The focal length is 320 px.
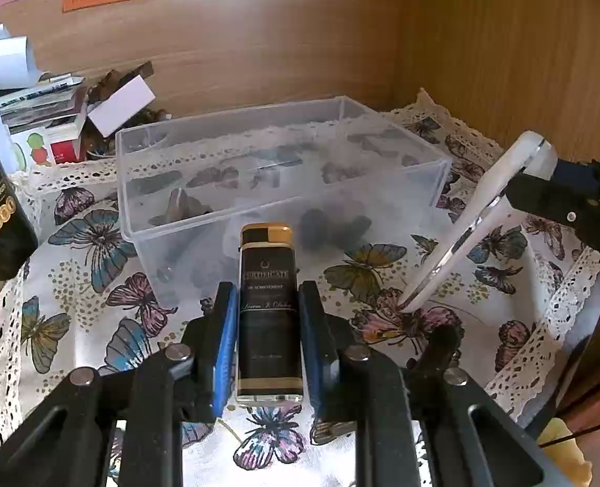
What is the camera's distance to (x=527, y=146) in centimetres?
12.8

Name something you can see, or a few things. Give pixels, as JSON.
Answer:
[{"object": "clear plastic bin", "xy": [279, 176]}]

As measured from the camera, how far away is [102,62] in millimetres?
280

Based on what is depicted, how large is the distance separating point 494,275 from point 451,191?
0.429ft

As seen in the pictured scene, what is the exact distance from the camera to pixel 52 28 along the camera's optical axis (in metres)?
0.217

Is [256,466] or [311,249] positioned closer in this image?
[256,466]

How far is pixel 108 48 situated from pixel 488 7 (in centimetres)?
50.6

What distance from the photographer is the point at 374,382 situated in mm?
71

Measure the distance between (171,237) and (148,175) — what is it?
6.90 inches

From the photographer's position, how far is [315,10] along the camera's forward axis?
0.370m

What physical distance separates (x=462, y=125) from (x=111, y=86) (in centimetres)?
47.0

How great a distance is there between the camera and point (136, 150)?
0.908 feet

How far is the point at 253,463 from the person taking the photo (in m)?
0.138

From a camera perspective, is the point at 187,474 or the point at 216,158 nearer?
the point at 187,474

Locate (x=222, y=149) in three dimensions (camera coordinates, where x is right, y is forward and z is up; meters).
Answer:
(-0.090, 0.359, 0.111)

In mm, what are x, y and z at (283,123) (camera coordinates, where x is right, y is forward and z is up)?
(-17, 325, 128)

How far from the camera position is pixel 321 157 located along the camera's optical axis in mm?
373

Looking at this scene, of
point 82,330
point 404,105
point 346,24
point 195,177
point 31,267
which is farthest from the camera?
point 404,105
